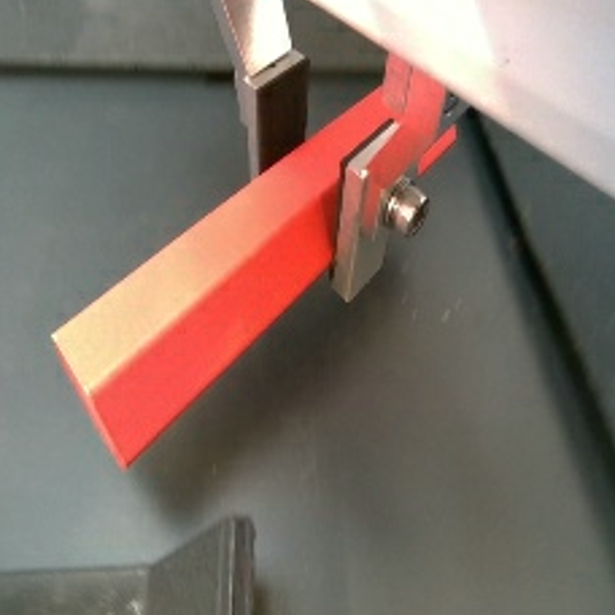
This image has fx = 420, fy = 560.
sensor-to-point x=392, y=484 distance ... 140 millimetres.
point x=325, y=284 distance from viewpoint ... 180 millimetres.
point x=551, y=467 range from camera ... 147 millimetres.
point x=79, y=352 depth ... 95 millimetres.
